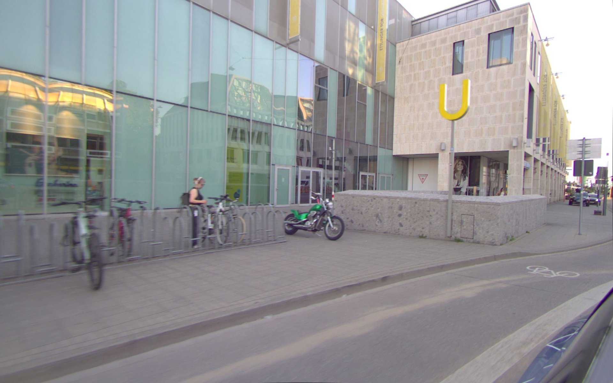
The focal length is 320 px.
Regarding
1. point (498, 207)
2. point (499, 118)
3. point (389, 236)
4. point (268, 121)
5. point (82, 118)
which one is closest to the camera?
point (498, 207)

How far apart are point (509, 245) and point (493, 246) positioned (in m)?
0.69

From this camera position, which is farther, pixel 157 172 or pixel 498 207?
pixel 157 172

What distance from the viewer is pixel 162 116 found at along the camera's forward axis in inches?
528

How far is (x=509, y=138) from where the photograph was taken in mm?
22615

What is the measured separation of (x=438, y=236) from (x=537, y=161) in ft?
90.4

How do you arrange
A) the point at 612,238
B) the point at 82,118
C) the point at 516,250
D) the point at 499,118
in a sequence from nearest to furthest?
the point at 516,250, the point at 612,238, the point at 499,118, the point at 82,118

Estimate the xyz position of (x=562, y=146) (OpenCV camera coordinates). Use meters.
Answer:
(26.69, -4.09, 32.58)

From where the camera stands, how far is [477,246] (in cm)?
765

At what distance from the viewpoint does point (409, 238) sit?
8808mm

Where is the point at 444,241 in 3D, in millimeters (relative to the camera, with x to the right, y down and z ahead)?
(3810, 1370, 8483)

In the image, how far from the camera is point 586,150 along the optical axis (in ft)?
38.9

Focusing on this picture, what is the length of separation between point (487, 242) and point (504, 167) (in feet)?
95.7

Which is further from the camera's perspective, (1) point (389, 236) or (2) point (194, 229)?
(1) point (389, 236)

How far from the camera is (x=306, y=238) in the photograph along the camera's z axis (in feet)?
28.8

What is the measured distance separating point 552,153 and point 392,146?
21.5 metres

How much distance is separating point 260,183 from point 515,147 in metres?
19.0

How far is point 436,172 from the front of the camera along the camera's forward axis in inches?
1186

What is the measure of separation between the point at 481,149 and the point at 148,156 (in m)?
22.7

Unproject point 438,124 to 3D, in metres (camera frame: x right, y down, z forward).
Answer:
(11.15, -5.02, 25.99)

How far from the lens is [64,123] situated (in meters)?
43.5

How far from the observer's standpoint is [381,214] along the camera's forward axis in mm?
10304

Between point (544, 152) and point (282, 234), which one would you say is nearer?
point (282, 234)
